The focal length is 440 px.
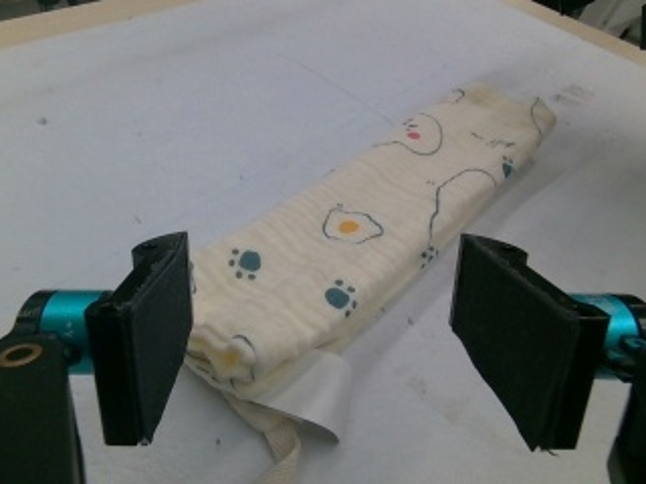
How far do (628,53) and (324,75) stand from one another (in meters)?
0.396

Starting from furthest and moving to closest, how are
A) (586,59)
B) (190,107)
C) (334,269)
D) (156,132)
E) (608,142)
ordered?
(586,59), (608,142), (190,107), (156,132), (334,269)

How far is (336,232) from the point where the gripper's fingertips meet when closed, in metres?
0.103

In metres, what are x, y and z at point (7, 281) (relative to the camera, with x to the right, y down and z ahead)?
(-0.141, 0.018, 0.180)

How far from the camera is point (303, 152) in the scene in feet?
0.934

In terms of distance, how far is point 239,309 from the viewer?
168 mm

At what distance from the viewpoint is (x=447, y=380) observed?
7.90 inches

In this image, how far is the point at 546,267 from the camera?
265mm

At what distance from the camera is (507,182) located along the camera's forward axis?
1.021ft

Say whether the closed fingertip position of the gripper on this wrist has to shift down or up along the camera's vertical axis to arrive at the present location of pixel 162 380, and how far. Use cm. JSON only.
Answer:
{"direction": "down", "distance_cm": 2.0}

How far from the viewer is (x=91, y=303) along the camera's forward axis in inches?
2.86

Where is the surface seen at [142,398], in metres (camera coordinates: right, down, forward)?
(-0.031, 0.027, 0.071)

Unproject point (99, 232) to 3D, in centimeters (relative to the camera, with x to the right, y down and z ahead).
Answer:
(-11.2, -0.5, 20.9)

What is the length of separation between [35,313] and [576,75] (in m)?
0.516

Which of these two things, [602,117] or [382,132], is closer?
[382,132]

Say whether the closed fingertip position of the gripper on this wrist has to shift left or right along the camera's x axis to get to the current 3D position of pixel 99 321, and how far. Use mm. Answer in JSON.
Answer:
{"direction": "left", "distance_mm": 34}

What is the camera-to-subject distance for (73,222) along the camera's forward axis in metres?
0.209

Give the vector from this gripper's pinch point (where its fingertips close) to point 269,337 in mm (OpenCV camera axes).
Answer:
(-18, 28, 42)

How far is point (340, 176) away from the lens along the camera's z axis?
24.3cm

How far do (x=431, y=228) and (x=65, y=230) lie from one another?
183mm

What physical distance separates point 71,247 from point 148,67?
0.572ft

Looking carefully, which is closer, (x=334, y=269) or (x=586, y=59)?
(x=334, y=269)

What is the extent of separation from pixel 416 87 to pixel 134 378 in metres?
0.352

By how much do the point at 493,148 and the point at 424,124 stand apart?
0.148 feet

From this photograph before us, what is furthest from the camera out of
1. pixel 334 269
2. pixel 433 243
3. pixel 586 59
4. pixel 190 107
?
pixel 586 59

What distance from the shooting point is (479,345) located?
0.097m
